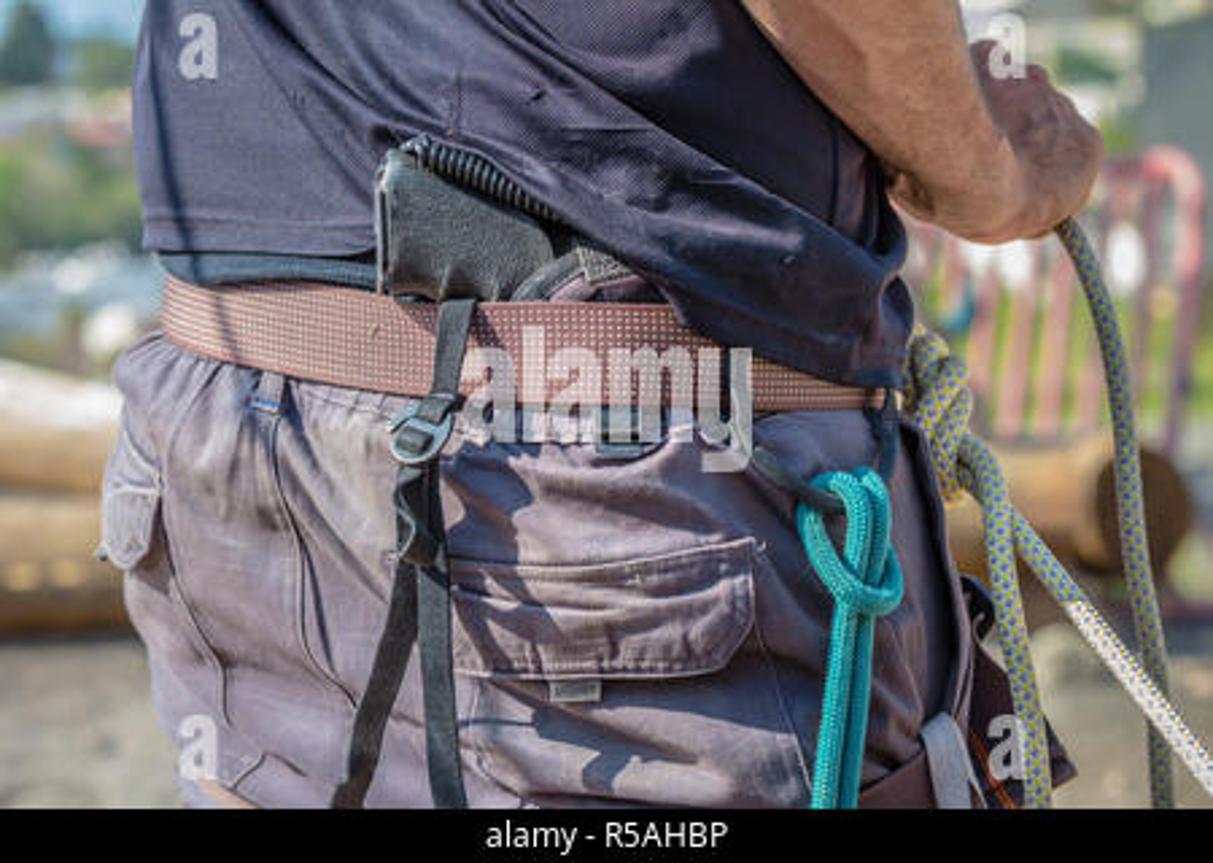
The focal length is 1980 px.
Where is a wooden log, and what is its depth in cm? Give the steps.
Position in the image: (1079, 505)
Edges: (950, 511), (1190, 500)
Apparent span = √((1190 - 950)² + (511 - 500)²) = 240 px
Actual span ≈ 31.0 cm
Depth = focal length × actual span / apparent span = 1980 × 31.0 / 240 = 255.8 cm
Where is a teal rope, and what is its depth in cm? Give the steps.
Position in the image: (850, 624)
Edges: (839, 807), (861, 467)
Apparent span = √((861 - 839)² + (807 - 467)²) = 341 px
Actual span ≈ 17.5 cm
Depth = focal length × actual span / apparent span = 1980 × 17.5 / 341 = 101.6 cm
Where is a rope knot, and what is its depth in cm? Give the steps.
Position in the image: (939, 405)
Edges: (925, 330), (955, 500)
Apparent span = √((955 - 925)² + (500 - 330)²) = 173 px
Actual span ≈ 10.3 cm
Depth = focal length × actual span / apparent span = 1980 × 10.3 / 173 = 117.9 cm
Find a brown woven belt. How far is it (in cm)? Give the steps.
Position in the image: (508, 327)
Edges: (163, 316), (880, 392)
Apparent span = √((880 - 163)² + (392 - 316)²) = 721 px
Actual span ≈ 38.9 cm
Depth = focal length × actual span / apparent span = 1980 × 38.9 / 721 = 106.8 cm
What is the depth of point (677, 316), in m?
1.027
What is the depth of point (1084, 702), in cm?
237.3
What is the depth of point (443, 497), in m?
1.048
